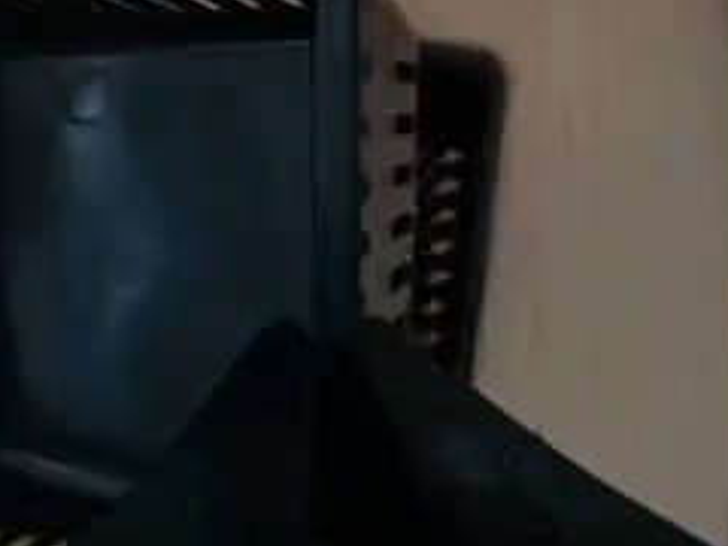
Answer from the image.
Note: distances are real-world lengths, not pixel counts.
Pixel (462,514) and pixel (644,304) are 22.6 cm apart.
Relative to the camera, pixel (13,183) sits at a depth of 17.6 cm.
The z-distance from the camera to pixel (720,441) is 29.0 cm.
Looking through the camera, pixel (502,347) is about 27.6 cm away.
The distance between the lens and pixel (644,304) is 28.2 cm.
